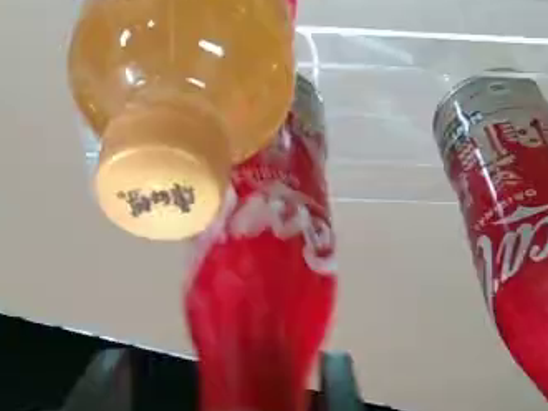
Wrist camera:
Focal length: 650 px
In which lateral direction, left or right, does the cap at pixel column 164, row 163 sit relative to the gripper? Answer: left
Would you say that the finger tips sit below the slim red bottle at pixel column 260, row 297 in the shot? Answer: yes
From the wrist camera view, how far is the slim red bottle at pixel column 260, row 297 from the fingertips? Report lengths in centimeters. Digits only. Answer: 2.2
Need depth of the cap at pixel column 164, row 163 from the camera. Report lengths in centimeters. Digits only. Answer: 13.7
